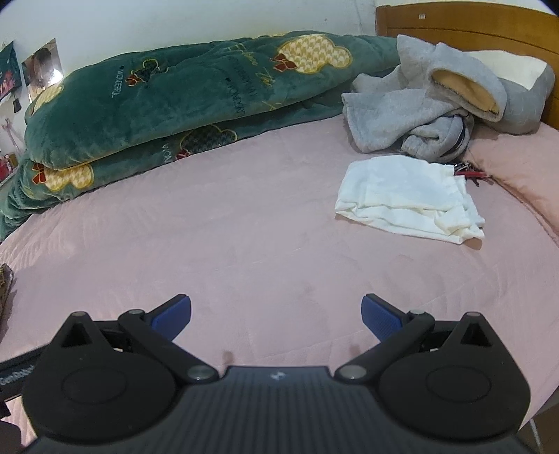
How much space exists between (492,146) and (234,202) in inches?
19.91

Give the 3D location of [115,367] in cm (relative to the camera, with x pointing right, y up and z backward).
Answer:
(-4.2, -3.4, -5.0)

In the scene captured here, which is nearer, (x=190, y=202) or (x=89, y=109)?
(x=190, y=202)

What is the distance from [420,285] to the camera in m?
0.234

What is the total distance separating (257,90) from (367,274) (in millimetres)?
565

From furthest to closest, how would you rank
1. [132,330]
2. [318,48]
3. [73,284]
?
[318,48], [73,284], [132,330]

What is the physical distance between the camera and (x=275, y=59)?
2.042ft

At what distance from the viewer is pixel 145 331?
72 millimetres

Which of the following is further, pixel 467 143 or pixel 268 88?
pixel 268 88

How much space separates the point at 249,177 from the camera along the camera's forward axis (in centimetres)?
48.3

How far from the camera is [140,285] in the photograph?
0.977 ft

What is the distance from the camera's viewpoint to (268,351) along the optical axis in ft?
0.695

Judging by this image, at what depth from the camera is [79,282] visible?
0.319m

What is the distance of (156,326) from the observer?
8.8cm

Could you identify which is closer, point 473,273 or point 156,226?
point 473,273

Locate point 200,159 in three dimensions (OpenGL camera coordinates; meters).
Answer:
(-0.194, 0.185, -0.610)

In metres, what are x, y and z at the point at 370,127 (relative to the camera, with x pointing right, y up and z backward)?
(0.198, 0.230, -0.504)

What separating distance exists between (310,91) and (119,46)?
3.256ft

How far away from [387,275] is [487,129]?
17.43 inches

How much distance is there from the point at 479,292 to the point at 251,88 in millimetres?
658

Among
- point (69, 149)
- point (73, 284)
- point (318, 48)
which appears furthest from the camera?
point (318, 48)

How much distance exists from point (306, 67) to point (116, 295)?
71.5 cm

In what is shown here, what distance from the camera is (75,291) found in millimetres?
303
